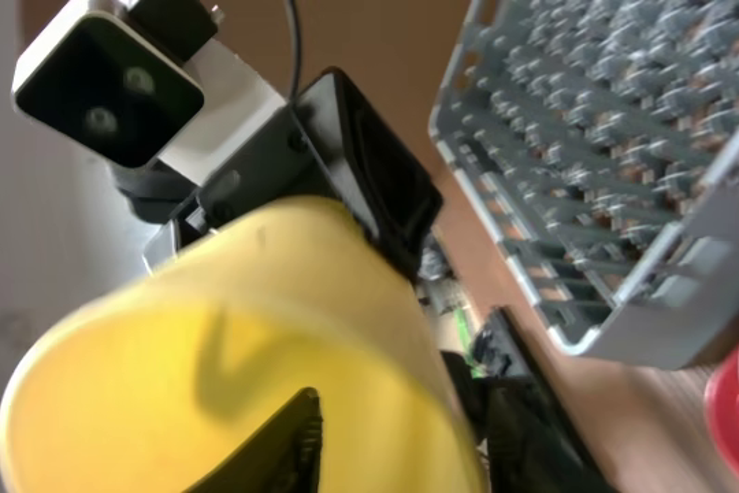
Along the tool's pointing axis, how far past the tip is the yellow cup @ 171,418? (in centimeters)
Roughly 0.9 cm

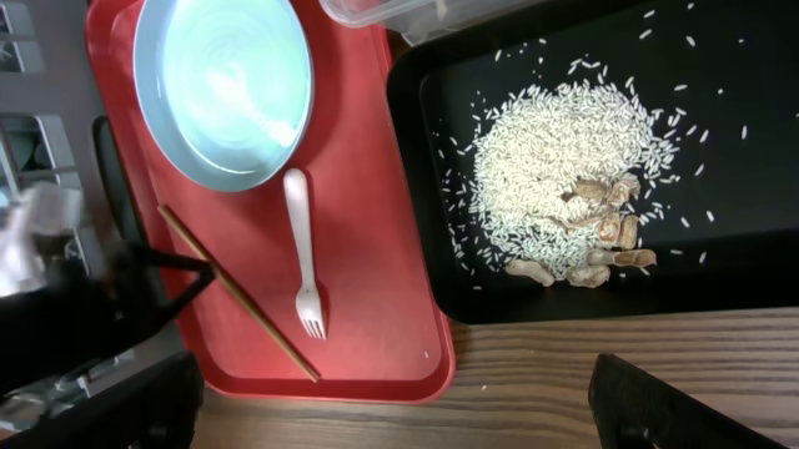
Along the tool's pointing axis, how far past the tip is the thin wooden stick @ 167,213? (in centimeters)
Roughly 30.4 cm

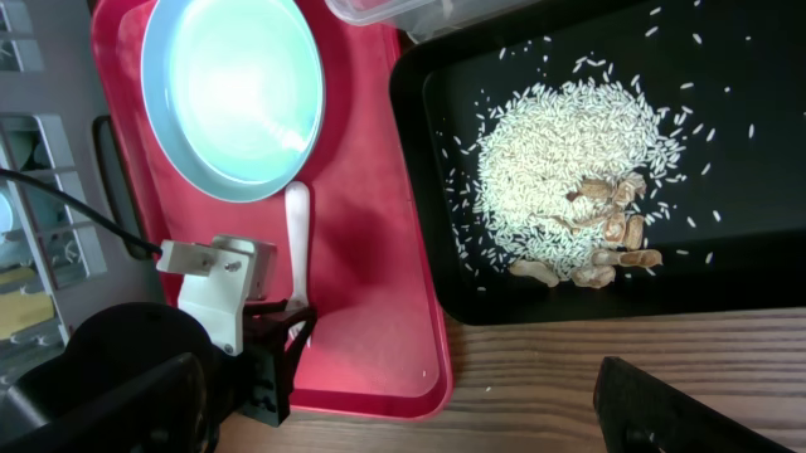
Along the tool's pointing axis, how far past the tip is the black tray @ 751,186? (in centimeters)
Roughly 15.2 cm

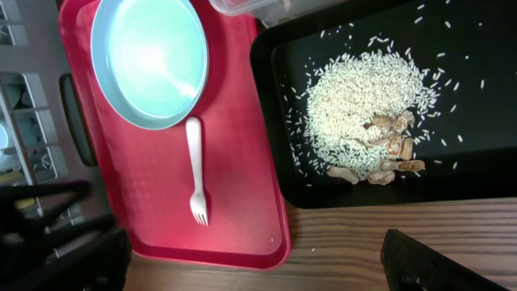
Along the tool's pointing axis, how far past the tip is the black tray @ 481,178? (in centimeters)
Roughly 13.6 cm

